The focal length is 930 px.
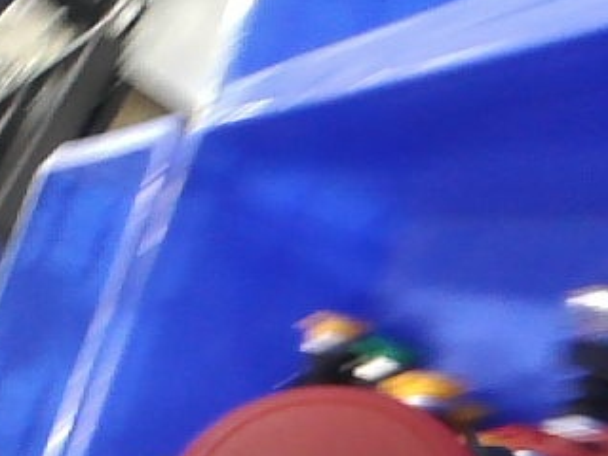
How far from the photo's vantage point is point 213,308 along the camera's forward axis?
545 millimetres

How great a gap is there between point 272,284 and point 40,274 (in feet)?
1.476

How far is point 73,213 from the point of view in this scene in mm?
941

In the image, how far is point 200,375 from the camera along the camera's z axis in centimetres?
54.4

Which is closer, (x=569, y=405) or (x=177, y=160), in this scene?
(x=569, y=405)

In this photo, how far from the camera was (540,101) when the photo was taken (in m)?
0.312

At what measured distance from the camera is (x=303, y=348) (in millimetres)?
568

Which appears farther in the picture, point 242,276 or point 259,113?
point 242,276

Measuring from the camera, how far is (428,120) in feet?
1.214

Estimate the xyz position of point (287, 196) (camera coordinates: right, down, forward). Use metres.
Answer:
(-0.010, -0.019, 0.561)

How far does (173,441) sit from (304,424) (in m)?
0.455

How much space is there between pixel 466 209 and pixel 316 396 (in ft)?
1.297

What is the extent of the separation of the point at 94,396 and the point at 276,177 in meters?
0.164

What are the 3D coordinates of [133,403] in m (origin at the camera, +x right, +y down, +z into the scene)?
(-0.097, 0.100, 0.527)

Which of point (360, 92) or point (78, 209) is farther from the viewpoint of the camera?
point (78, 209)

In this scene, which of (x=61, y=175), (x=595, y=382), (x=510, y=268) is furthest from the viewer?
(x=61, y=175)

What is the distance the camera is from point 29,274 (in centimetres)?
93.4

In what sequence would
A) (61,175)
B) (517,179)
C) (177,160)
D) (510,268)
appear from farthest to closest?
(61,175)
(177,160)
(510,268)
(517,179)

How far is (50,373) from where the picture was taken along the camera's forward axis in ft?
3.114

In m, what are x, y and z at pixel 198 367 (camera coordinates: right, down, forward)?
(-0.062, 0.082, 0.543)

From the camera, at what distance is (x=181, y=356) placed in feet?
1.765

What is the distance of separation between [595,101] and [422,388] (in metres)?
0.176

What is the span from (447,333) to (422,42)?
7.94 inches
